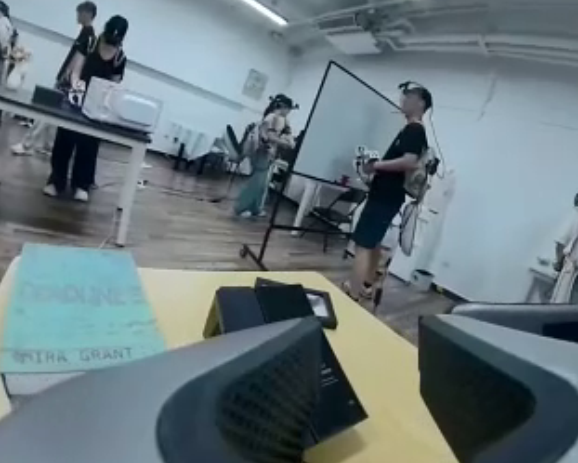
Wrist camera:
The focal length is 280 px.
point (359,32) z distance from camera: 3.292 meters
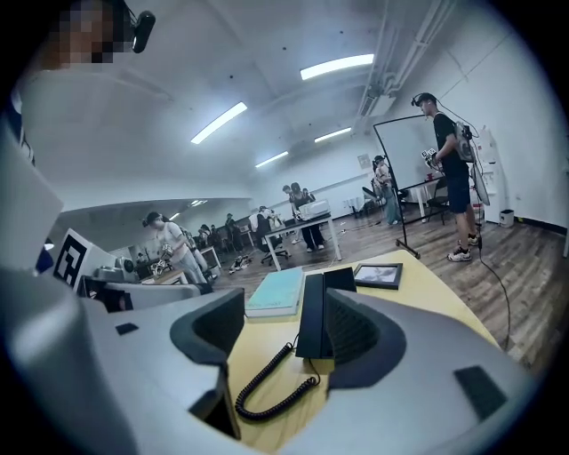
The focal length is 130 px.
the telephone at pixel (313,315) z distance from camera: 0.226 meters
